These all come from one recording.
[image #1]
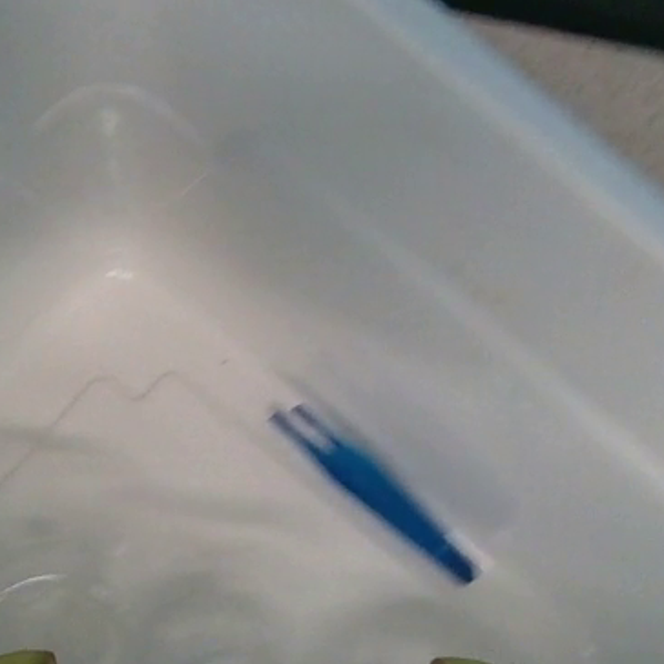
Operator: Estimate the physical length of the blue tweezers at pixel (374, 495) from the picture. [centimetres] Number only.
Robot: 10.5
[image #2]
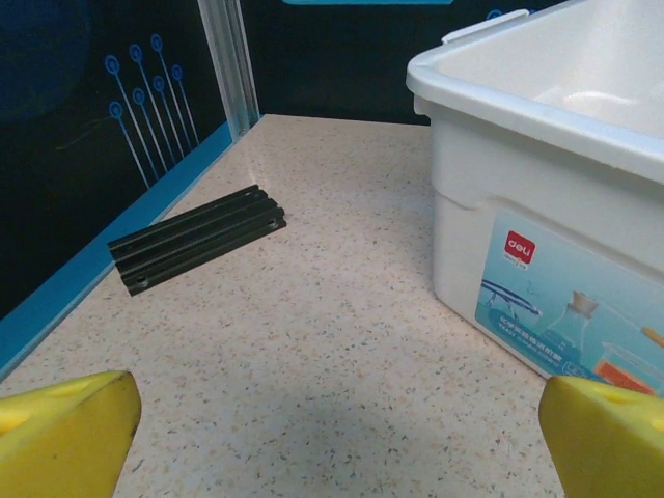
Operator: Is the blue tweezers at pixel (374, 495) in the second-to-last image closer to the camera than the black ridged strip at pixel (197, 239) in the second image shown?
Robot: Yes.
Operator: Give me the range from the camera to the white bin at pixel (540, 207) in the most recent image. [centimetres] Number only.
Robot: 18.4
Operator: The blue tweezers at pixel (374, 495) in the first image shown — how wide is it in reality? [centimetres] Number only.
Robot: 1.8
